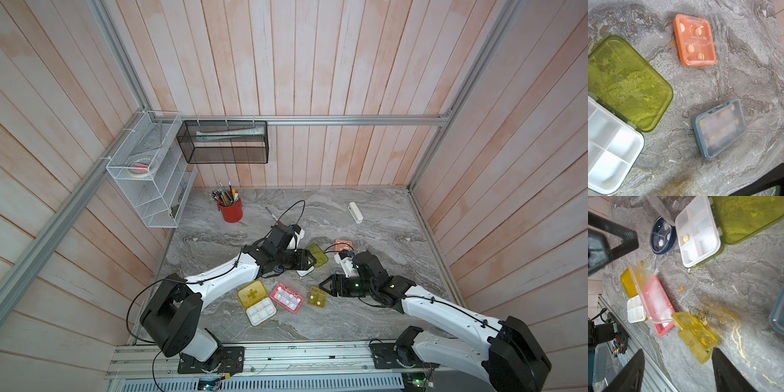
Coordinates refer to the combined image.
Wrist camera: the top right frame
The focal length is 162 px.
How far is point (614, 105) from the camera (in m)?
0.184
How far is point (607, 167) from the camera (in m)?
0.161
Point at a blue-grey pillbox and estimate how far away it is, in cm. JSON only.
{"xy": [719, 128], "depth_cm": 25.9}
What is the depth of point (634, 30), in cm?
20.6
